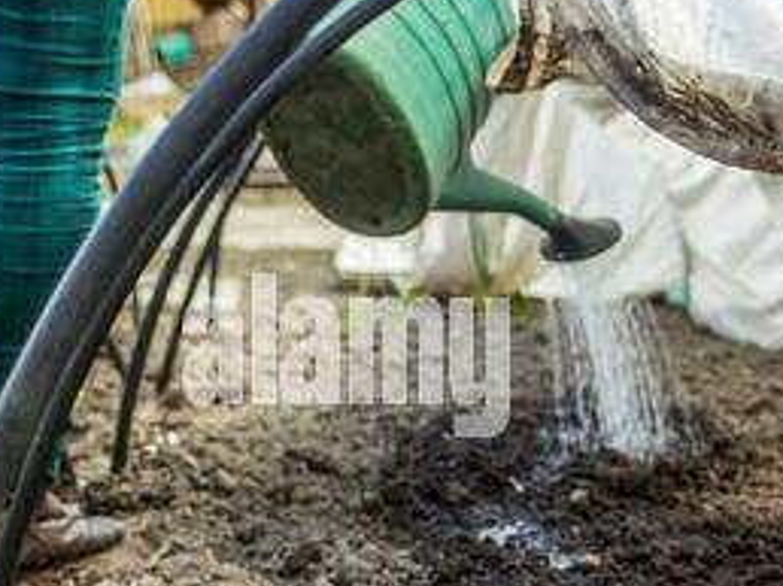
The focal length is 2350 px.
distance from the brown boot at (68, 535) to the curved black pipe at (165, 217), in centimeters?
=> 56 cm
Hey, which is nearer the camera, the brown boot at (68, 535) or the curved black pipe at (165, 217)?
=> the curved black pipe
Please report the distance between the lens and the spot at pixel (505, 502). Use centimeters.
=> 297 cm
